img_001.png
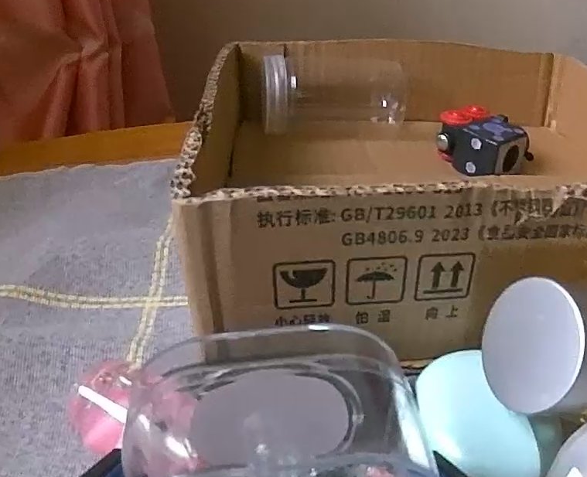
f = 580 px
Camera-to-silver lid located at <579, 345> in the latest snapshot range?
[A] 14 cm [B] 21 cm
[A]
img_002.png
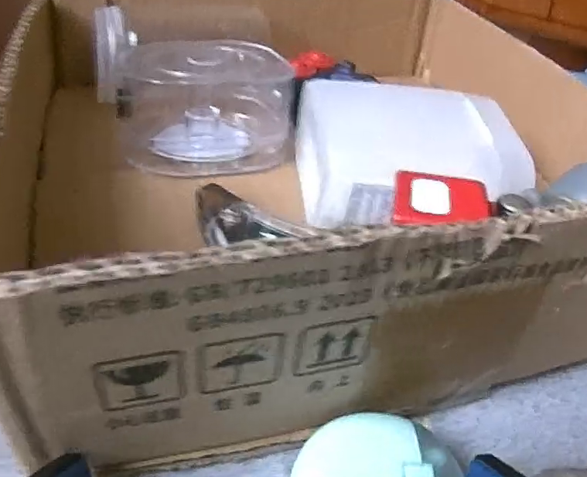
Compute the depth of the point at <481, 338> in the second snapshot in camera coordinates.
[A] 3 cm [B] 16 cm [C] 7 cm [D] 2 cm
[B]
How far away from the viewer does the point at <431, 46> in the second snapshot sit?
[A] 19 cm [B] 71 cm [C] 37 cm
[C]
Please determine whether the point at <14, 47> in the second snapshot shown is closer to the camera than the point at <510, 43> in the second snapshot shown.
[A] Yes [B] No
[A]
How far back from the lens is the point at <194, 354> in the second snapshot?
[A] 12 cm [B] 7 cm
[A]
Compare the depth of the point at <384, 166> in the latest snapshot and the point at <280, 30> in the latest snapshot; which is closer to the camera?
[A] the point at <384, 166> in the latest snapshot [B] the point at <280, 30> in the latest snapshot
[A]
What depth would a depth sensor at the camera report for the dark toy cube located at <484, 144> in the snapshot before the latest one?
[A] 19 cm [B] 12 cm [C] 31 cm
[C]
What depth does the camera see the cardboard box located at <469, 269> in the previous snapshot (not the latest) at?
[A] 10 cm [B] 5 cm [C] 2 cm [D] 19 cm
[D]
